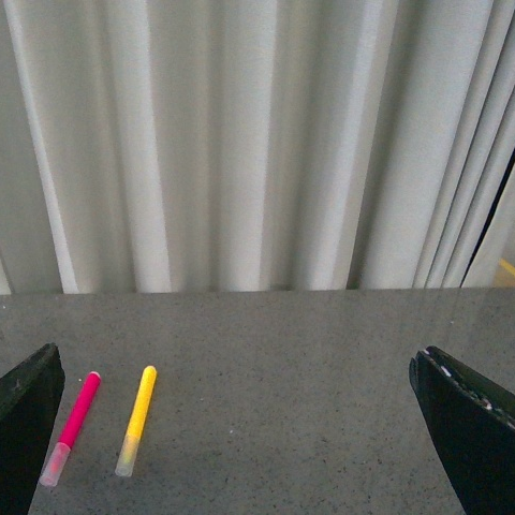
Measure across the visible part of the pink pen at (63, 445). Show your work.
Physical size ≈ 13.2 cm
Endpoints: (45, 486), (97, 373)
Apparent size = √((97 − 45)² + (486 − 373)²) = 124 px
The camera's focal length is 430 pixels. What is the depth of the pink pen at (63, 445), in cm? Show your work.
Distance = focal length × physical size / apparent size = 430 × 13.2 / 124 = 45.8 cm
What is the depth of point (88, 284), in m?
0.680
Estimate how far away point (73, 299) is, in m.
0.654
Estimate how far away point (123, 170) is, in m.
0.602
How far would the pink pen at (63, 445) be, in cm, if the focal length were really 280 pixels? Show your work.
Distance = focal length × physical size / apparent size = 280 × 13.2 / 124 = 29.8 cm
